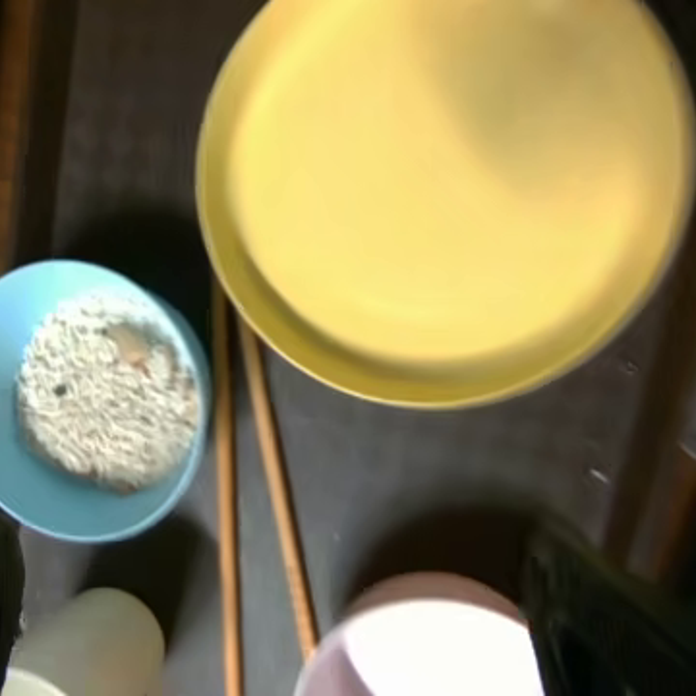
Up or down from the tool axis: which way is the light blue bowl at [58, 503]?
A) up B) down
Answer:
B
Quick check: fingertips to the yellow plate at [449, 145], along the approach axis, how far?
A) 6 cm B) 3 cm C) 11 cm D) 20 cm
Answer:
D
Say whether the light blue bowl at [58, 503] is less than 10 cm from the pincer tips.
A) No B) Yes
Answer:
A
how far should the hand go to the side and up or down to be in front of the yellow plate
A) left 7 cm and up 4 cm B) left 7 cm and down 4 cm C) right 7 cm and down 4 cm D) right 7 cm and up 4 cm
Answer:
D
